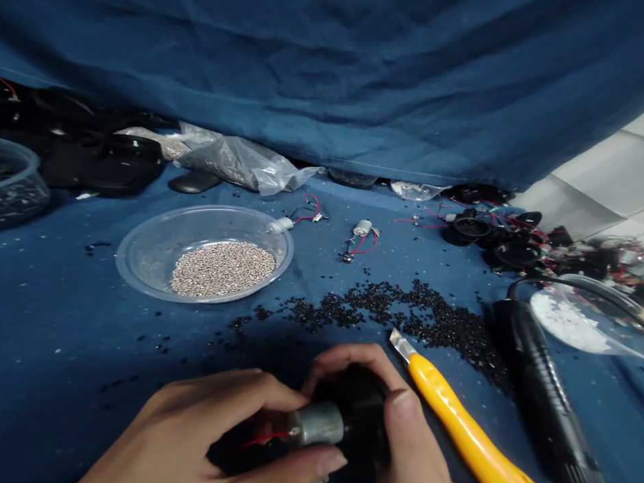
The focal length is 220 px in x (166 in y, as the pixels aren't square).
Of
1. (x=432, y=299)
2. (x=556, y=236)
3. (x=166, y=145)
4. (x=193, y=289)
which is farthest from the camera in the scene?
(x=556, y=236)

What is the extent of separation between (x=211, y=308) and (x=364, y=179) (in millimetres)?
424

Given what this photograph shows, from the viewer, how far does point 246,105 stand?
0.35 m

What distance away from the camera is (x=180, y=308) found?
0.21 metres

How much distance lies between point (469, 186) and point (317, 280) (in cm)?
52.3

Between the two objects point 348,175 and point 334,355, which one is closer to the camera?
point 334,355

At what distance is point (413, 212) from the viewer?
443 millimetres

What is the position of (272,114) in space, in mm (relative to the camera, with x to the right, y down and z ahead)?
(-80, -273, 357)

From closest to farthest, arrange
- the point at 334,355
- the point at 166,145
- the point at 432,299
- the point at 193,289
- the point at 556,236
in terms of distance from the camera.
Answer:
1. the point at 334,355
2. the point at 193,289
3. the point at 432,299
4. the point at 166,145
5. the point at 556,236

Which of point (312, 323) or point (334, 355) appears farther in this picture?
point (312, 323)

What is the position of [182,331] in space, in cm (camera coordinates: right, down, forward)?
(-12.5, 10.7, 19.9)

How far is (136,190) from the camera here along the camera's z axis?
30.8cm

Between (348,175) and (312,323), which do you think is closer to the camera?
(312,323)

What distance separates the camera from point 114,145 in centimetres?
30.7

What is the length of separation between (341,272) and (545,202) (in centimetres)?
59.4

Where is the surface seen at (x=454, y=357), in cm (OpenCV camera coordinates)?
(14.7, 17.0, 23.3)

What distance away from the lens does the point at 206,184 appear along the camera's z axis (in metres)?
0.35

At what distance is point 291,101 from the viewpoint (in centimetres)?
34.7

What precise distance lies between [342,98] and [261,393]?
0.47 meters

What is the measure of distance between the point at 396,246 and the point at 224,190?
0.30m

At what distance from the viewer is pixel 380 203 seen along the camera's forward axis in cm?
43.5

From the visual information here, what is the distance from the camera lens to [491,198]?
0.58 meters

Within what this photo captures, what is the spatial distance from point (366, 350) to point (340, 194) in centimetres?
36.3
